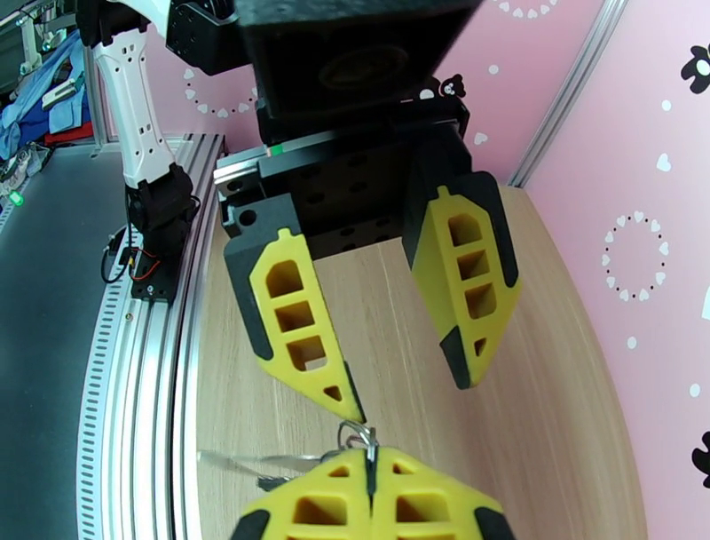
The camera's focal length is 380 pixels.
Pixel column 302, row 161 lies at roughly 119 millimetres from the camera.
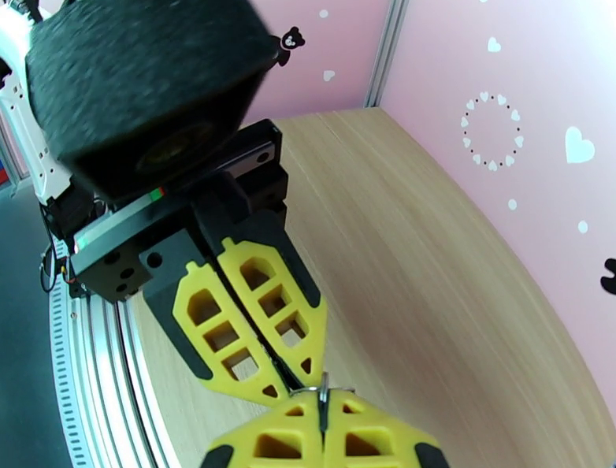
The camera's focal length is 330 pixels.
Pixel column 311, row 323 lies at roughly 116 millimetres from the camera.
